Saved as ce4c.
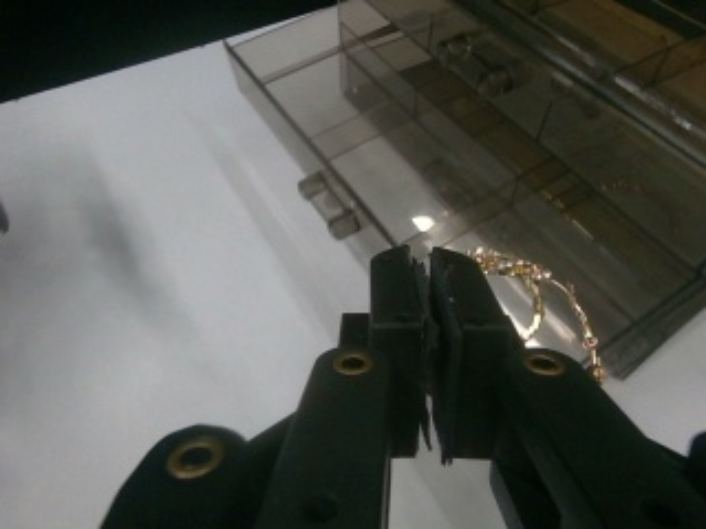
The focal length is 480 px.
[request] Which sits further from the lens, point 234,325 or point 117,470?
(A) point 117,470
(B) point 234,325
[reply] B
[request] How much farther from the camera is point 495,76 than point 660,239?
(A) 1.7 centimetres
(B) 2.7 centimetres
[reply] B
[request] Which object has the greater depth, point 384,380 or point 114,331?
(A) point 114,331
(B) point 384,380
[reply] A
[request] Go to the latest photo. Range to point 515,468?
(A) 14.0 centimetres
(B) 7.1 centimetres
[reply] B
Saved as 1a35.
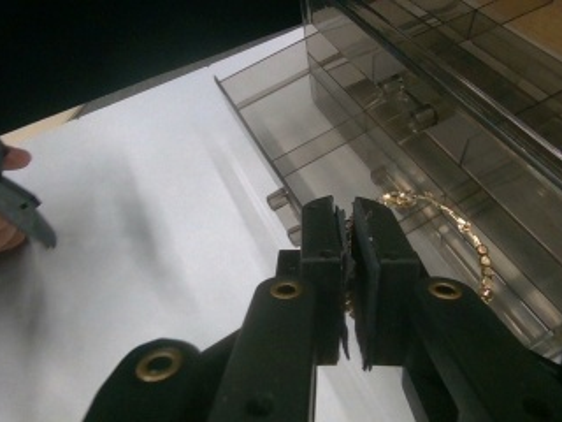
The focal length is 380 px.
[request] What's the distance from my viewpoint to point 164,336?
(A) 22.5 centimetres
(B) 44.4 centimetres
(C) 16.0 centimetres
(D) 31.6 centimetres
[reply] A
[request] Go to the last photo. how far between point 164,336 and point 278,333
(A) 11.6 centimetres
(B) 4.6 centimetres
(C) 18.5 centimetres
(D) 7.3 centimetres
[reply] C
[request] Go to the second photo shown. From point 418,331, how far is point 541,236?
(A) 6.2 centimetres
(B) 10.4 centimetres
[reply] B
